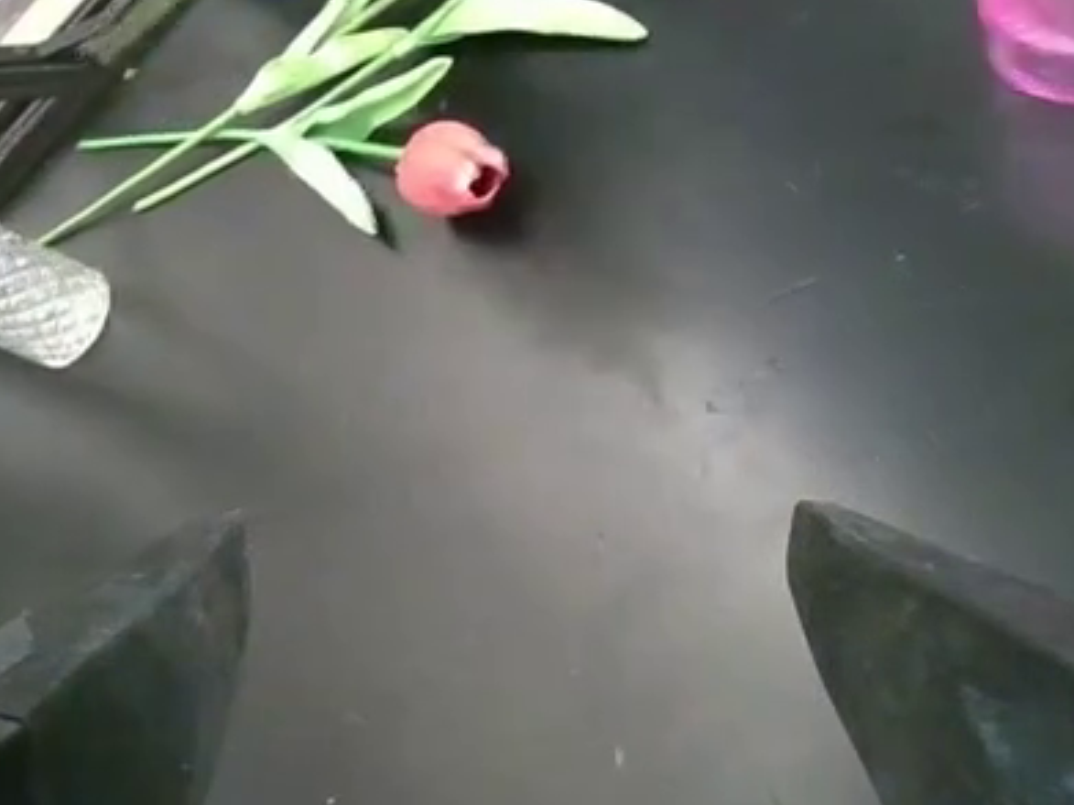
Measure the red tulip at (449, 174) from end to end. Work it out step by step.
Actual size ~ 3.3 cm
Opposite edges: (431, 213), (472, 129)
Size in the image = sqrt((472 - 431)**2 + (213 - 129)**2) = 93 px
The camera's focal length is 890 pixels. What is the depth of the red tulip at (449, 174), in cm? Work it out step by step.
Depth = focal length * actual size / size in the image = 890 * 3.3 / 93 = 31.6 cm
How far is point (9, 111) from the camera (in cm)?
57.2
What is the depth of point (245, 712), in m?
0.313
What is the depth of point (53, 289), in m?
0.435
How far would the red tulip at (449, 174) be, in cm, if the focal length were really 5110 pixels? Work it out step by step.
Depth = focal length * actual size / size in the image = 5110 * 3.3 / 93 = 181.3 cm
